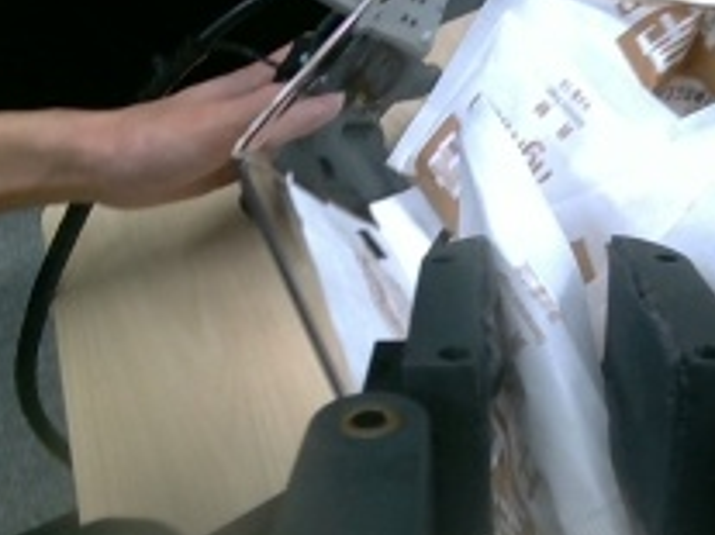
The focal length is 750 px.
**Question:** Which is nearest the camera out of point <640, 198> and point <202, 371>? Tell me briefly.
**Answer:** Should be point <640, 198>.

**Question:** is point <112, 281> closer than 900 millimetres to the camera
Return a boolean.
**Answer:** true

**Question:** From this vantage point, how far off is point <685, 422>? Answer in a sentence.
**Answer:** That's 68 millimetres.

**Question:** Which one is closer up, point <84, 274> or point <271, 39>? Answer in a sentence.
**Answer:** Point <271, 39> is nearer.

